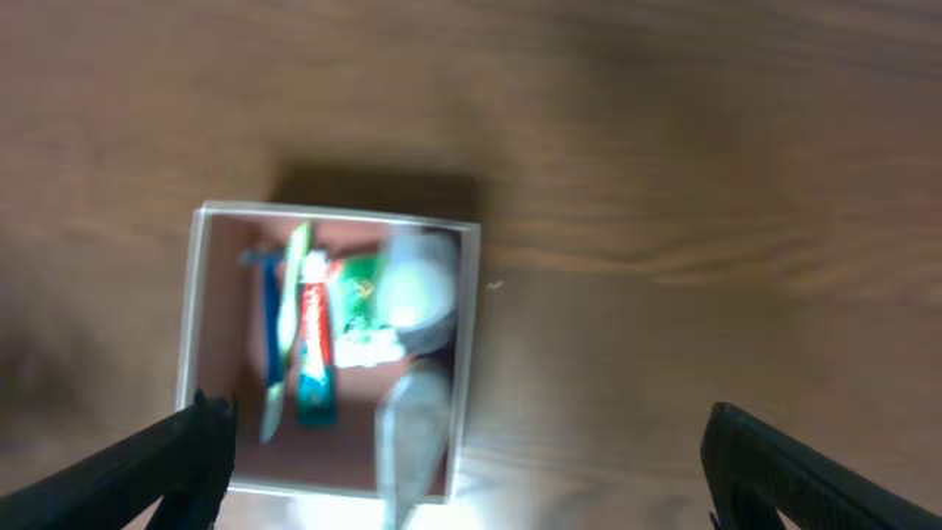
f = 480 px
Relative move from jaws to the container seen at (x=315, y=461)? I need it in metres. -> Head 0.122 m to the left, 0.230 m down and 0.207 m forward.
